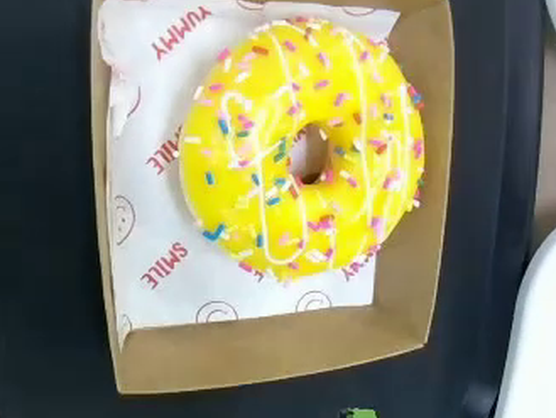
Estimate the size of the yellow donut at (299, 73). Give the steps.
Real size ≈ 8.9 cm
Edge pixels: (292, 21), (309, 272)
Size in the image = √((309 - 292)² + (272 - 21)²) = 252 px
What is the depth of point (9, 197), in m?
0.22
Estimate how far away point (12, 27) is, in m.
0.21
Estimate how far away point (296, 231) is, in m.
0.21
